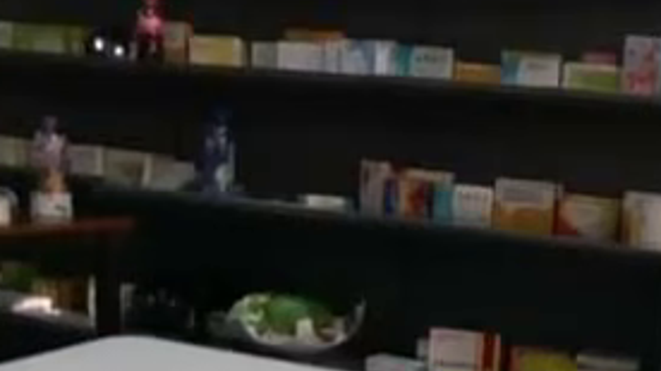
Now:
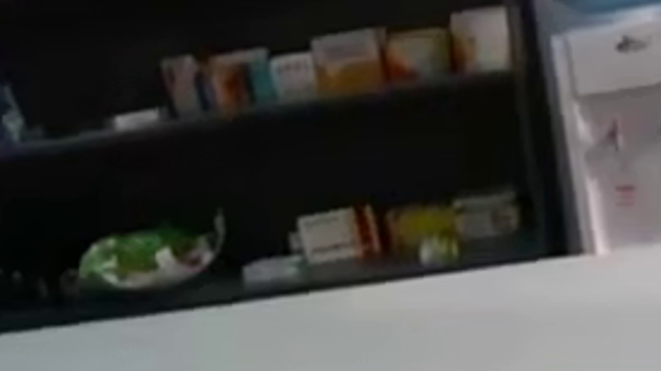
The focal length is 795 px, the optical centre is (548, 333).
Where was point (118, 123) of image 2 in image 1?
[309, 200]
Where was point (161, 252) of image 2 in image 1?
[303, 321]
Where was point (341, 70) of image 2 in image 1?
[515, 211]
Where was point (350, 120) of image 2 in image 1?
[508, 257]
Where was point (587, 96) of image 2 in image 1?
out of view
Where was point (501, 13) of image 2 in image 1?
out of view
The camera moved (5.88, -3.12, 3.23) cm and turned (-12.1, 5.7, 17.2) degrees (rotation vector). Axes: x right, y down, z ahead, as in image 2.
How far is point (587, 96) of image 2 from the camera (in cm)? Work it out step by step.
Same point in image 1: out of view, so can't triangulate
Depth by eye: about 144.6 cm
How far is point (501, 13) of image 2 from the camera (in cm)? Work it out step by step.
Same point in image 1: out of view, so can't triangulate
Depth by eye: about 150.9 cm
